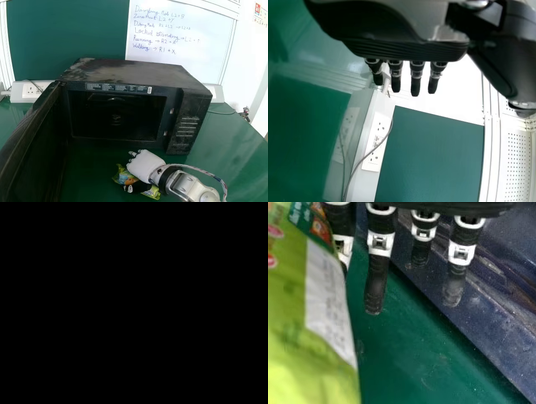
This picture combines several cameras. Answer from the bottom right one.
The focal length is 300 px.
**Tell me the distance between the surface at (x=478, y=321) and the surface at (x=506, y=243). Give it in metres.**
about 0.300m

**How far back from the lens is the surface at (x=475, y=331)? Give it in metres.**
about 0.212m

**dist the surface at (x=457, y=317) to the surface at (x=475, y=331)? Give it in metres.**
about 0.017m

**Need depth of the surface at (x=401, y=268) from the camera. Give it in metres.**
about 0.248m

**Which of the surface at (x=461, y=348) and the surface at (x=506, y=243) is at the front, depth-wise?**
the surface at (x=461, y=348)

